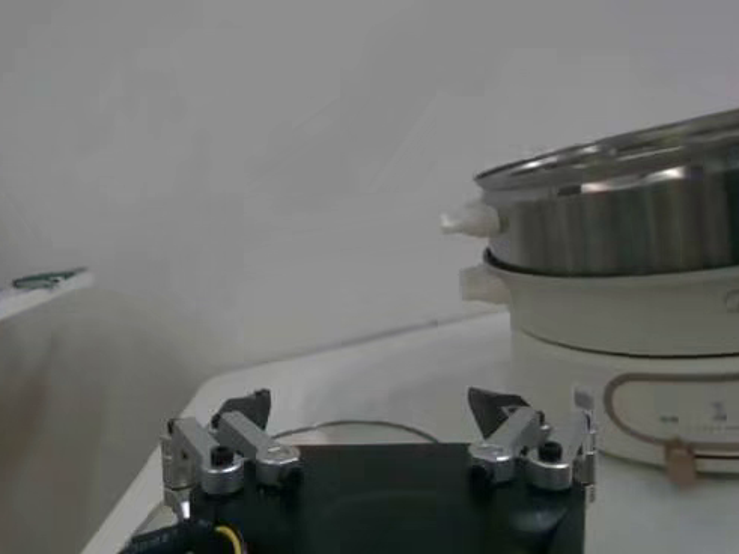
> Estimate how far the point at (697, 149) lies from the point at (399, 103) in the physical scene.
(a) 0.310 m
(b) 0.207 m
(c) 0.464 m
c
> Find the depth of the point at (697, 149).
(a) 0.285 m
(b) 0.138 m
a
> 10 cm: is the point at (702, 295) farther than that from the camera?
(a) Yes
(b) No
a
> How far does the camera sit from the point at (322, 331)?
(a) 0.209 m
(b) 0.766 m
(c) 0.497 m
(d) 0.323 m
b
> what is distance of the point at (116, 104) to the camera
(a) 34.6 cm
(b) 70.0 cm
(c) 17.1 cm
b
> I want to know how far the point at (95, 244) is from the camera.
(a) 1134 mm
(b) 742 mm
b
